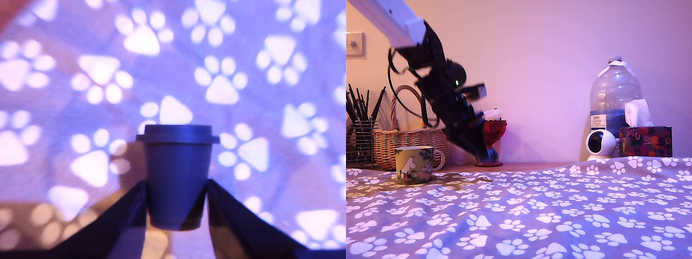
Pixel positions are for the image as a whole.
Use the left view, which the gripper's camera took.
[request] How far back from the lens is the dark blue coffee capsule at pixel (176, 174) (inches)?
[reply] 4.7
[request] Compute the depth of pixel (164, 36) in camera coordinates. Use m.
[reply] 0.185
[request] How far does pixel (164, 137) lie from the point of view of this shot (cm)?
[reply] 11.4
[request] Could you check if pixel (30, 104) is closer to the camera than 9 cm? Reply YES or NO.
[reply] NO
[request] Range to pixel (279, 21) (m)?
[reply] 0.197
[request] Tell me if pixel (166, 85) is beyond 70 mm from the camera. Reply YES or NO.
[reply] YES
